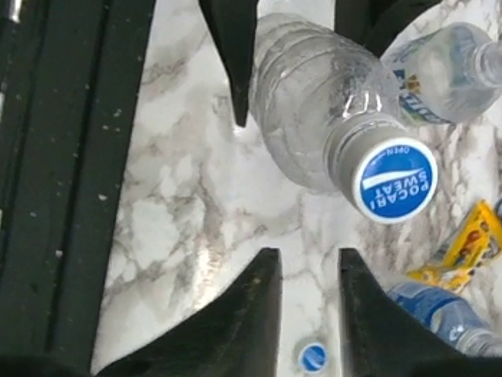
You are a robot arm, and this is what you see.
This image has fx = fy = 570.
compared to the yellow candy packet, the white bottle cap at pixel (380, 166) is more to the left in this shot.
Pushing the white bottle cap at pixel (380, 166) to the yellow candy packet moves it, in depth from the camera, farther
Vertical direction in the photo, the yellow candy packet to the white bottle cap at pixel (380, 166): up.
